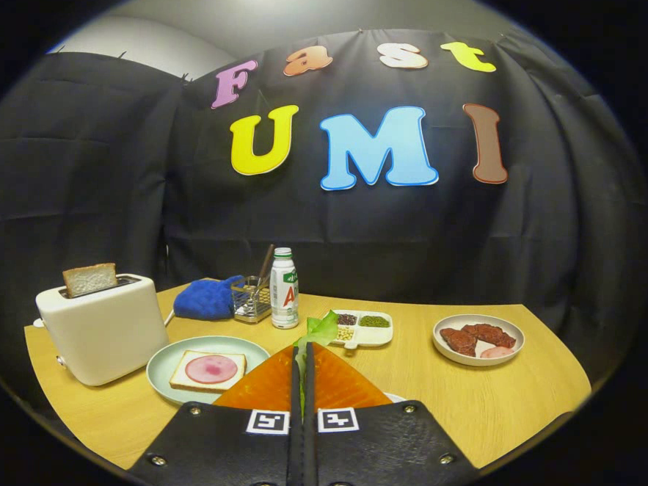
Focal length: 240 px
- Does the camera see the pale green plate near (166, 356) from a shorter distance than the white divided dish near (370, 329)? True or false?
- True
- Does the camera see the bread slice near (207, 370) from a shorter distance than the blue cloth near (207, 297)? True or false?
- True
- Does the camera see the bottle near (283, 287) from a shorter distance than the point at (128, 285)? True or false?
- False
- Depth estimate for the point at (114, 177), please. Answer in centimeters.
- About 76.0 cm
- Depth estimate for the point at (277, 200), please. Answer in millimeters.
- About 811 mm
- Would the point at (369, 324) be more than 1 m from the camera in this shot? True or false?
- False
